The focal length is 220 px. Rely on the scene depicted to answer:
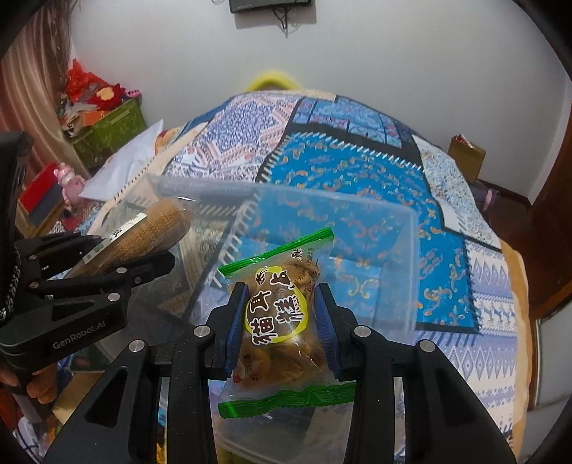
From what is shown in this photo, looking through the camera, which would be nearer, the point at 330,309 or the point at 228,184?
the point at 330,309

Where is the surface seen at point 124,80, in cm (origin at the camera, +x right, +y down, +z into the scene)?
(-112.8, -113.7, 99.1)

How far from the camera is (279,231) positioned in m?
0.22

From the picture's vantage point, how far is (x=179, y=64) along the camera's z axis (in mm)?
931

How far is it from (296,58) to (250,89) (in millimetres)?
315

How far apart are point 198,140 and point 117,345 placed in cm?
32.5

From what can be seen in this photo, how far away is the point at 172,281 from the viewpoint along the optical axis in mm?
201

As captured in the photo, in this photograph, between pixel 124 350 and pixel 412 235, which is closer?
pixel 124 350

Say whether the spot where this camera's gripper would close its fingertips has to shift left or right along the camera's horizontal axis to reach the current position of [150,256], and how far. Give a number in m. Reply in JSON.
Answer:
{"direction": "left", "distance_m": 0.088}

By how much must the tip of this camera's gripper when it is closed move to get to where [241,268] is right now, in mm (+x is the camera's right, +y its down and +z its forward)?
(-24, -17, 0)

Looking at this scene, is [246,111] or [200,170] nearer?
[200,170]

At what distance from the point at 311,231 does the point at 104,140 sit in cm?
147.8

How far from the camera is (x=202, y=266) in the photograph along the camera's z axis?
20.8 cm

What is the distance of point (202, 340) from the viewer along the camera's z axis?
0.07 meters

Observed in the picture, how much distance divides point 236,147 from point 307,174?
0.465 ft

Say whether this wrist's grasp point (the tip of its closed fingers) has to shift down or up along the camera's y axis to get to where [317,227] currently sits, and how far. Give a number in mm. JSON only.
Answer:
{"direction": "up", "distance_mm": 45}

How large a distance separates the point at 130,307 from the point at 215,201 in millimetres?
161

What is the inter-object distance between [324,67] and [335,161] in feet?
3.21

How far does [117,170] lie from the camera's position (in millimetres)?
651

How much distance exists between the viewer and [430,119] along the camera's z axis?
89.4 centimetres

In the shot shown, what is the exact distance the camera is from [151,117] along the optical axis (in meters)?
1.26

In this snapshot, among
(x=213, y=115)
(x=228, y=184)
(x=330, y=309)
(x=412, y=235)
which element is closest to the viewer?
(x=330, y=309)

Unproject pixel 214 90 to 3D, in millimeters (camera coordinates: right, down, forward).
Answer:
(-388, -874, 1072)

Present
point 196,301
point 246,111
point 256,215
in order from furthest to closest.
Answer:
point 246,111 → point 256,215 → point 196,301

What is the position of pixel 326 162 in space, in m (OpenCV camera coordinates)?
(0.061, -0.097, 0.272)

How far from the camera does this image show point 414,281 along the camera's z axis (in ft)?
0.33

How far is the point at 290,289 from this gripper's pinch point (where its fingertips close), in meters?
0.02
